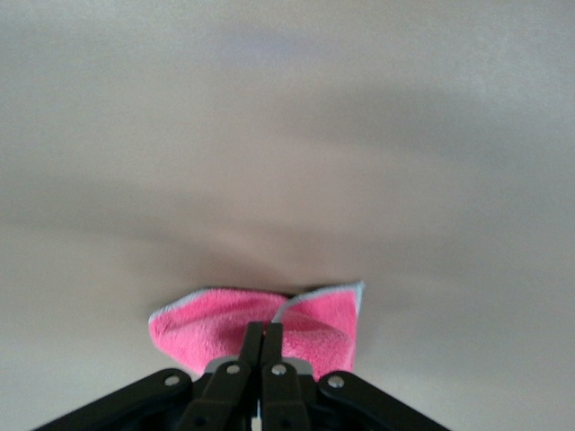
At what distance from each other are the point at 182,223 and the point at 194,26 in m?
0.14

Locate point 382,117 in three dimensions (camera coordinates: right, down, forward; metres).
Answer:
(0.062, -0.067, 0.233)

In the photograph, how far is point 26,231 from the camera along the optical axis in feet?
0.88

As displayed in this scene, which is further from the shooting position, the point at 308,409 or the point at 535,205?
the point at 535,205

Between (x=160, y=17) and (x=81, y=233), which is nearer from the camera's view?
(x=160, y=17)

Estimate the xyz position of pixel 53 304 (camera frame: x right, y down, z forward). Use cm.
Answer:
(-20.7, 7.7, 30.1)

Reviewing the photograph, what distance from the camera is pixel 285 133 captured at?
0.777 ft

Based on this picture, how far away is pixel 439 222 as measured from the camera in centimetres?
26.7

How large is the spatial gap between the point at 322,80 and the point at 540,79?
0.14 meters

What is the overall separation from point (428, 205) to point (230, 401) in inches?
8.35

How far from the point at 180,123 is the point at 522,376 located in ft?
1.29

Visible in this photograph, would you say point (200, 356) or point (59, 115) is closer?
point (59, 115)

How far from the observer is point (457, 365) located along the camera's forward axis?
334mm

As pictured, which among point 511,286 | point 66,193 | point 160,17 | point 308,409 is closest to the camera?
point 308,409

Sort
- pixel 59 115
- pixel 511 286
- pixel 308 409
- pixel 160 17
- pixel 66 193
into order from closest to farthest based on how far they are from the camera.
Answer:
1. pixel 308 409
2. pixel 160 17
3. pixel 59 115
4. pixel 66 193
5. pixel 511 286

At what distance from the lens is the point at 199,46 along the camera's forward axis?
21.4 centimetres

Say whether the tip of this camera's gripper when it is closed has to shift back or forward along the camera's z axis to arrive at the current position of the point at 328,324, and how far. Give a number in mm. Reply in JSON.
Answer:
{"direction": "forward", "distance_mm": 105}

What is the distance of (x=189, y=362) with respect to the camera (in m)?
0.28

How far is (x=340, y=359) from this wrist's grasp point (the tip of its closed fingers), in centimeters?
8.7

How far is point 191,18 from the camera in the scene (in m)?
0.21

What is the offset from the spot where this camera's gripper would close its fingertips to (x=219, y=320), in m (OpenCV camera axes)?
(-0.044, 0.022, 0.110)

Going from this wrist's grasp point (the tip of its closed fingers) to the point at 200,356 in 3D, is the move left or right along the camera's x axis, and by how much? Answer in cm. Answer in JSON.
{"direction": "left", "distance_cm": 5.7}

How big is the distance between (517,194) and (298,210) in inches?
6.46

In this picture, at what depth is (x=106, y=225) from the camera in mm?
268

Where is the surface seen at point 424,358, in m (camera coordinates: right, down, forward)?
(0.129, 0.136, 0.330)

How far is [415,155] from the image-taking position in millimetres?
244

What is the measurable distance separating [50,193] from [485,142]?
0.32m
